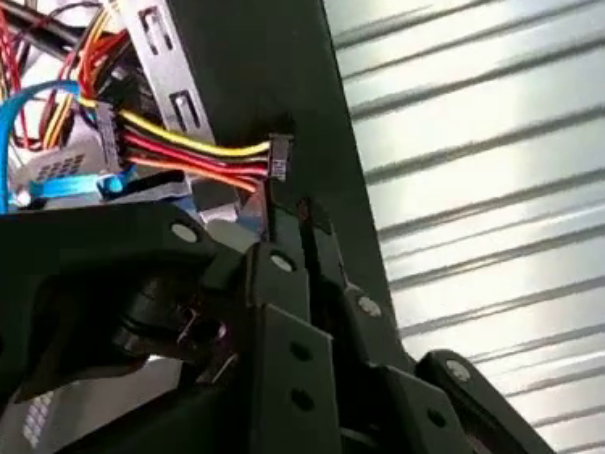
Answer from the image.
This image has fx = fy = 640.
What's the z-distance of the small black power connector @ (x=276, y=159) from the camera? 0.163 m.
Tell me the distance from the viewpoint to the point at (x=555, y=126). 0.377 m.
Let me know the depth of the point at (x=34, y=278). 0.082 m.
